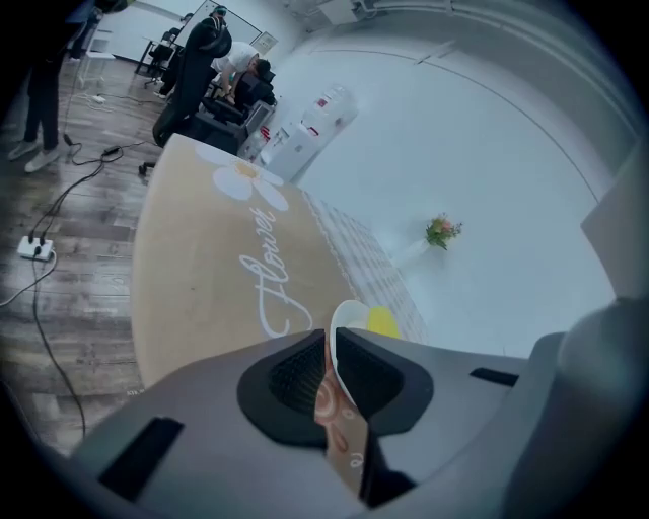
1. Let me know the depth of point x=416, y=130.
Around 76.4cm
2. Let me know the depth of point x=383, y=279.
Around 46.5cm
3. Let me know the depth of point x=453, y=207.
Around 65.1cm
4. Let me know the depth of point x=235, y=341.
Around 9.3cm
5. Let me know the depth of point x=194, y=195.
Around 12.6cm
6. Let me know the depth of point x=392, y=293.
Around 45.5cm
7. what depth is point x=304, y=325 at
Around 14.8cm
